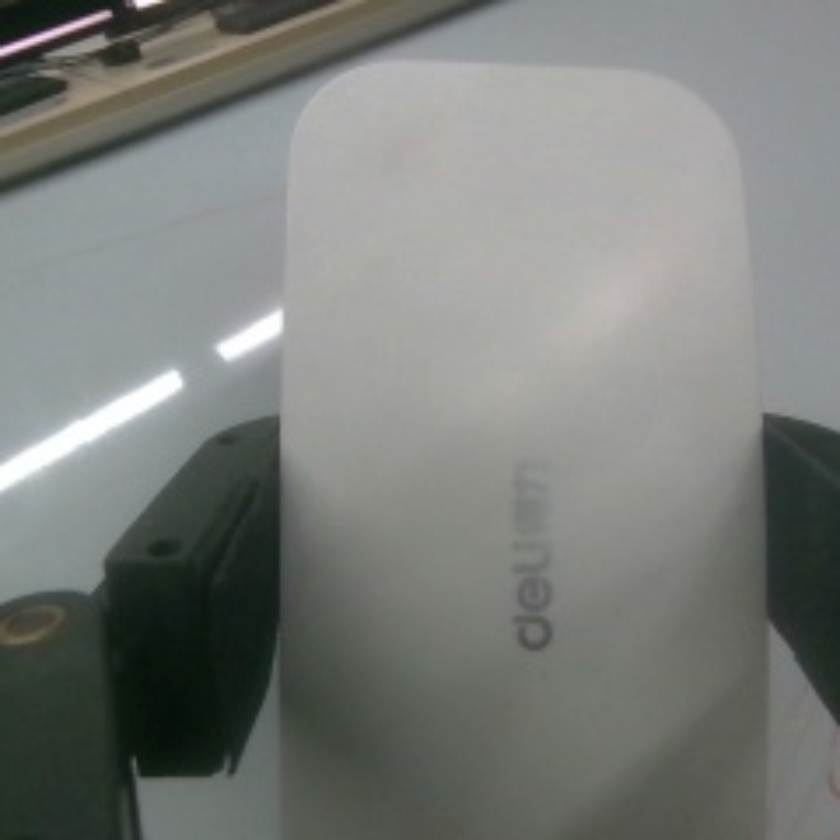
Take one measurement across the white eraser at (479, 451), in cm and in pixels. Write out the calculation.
Physical size ≈ 5.7 cm
Edges: (285, 451), (757, 451)
Size in the image = 757 − 285 = 472 px
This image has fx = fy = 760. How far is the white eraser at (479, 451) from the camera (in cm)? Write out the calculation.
Depth = focal length × physical size / size in the image = 760 × 5.7 / 472 = 9.2 cm
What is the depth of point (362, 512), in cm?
8.9
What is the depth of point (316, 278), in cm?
9.4
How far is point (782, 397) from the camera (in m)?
0.210
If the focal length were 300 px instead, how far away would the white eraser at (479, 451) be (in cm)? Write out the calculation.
Depth = focal length × physical size / size in the image = 300 × 5.7 / 472 = 3.6 cm
